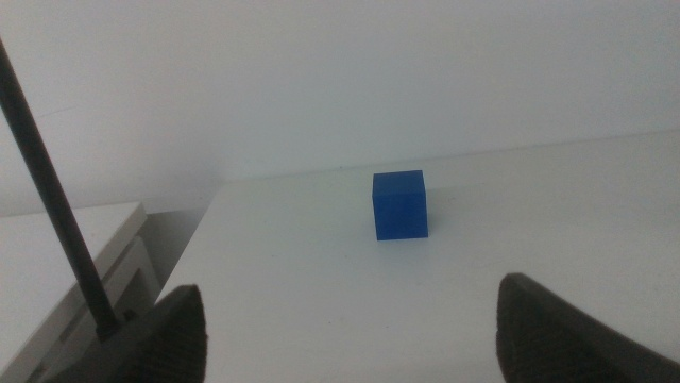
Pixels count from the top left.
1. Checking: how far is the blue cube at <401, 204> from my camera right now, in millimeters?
approximately 454 mm
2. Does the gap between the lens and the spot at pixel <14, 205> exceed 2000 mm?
no
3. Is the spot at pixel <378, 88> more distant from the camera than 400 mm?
yes
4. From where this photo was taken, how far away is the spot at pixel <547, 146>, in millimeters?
approximately 625 mm
